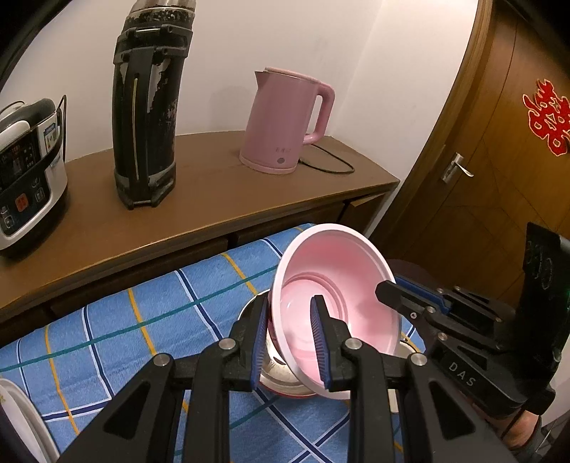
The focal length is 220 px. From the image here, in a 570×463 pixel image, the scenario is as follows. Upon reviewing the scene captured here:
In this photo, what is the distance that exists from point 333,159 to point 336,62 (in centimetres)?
45.4

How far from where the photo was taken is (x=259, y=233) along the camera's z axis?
40.6 cm

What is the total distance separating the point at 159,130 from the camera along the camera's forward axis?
23.6 cm

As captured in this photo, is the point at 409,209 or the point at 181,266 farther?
the point at 409,209

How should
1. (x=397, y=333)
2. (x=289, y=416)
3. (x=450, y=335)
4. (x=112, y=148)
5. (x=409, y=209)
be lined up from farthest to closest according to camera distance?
(x=409, y=209) → (x=112, y=148) → (x=289, y=416) → (x=397, y=333) → (x=450, y=335)

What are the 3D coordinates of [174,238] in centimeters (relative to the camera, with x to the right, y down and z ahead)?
(-15.6, -0.8, 27.2)

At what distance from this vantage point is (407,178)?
72.6cm

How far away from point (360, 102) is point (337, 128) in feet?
0.59

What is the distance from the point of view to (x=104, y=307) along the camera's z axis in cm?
20.4

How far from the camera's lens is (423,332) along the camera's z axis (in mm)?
115

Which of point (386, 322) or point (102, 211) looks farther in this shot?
point (102, 211)

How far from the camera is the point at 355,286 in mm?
177

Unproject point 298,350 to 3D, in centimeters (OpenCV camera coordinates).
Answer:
(0.8, 7.6, 14.3)

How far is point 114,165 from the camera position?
34.4cm

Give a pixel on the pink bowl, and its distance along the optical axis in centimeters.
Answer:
(338, 303), 17.9 centimeters

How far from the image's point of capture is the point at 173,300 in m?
0.25

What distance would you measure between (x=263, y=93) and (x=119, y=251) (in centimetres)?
38.9

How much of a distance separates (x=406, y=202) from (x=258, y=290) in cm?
72.6
